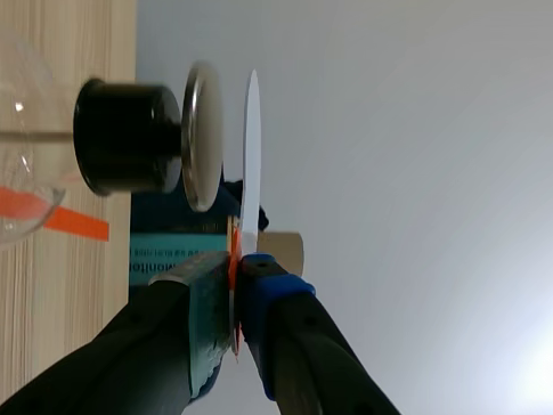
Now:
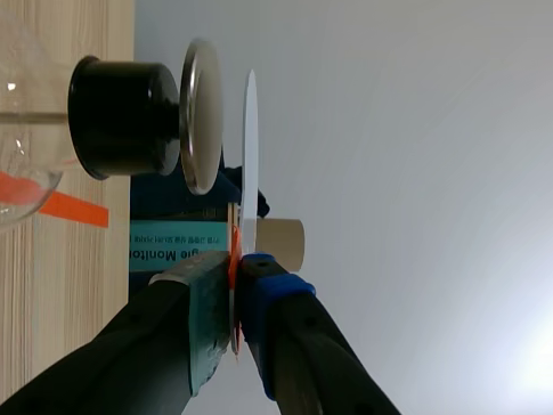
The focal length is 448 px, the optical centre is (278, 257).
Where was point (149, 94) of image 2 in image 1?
[152, 114]
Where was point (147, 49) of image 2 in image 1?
[148, 63]
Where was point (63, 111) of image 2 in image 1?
[68, 130]
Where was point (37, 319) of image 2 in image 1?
[38, 333]
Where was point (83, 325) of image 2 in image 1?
[84, 338]
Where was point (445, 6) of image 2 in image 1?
[440, 22]
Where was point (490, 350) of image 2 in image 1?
[490, 362]
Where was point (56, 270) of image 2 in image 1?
[57, 284]
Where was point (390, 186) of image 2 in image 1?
[388, 198]
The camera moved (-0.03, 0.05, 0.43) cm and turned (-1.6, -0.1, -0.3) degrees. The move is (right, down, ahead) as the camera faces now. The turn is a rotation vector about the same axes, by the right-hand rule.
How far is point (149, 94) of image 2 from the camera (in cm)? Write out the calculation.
Same point in image 1: (152, 114)
Lens distortion: small
Without the rotation = (152, 114) rotated by (1.6, 0.1, 0.3) degrees = (152, 99)
Parallax in y = 99 - 94 = 5 px, too small to triangulate
Depth by eye ≈ 13.3 cm
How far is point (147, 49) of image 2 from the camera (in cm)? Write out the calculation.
Same point in image 1: (148, 63)
Lens distortion: small
Without the rotation = (148, 63) rotated by (1.6, 0.1, 0.3) degrees = (148, 47)
Parallax in y = 47 - 49 = -2 px, too small to triangulate
Depth by eye ≈ 88.8 cm
